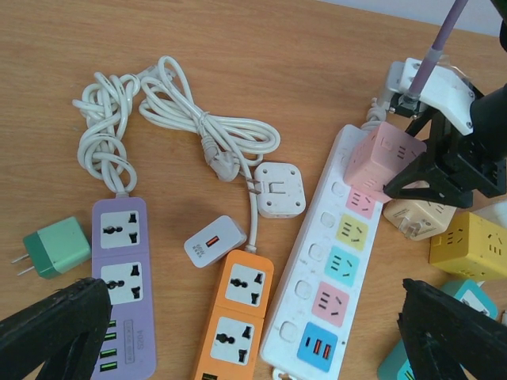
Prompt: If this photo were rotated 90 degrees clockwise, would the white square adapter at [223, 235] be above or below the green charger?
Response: below

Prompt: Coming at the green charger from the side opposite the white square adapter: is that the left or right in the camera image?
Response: left

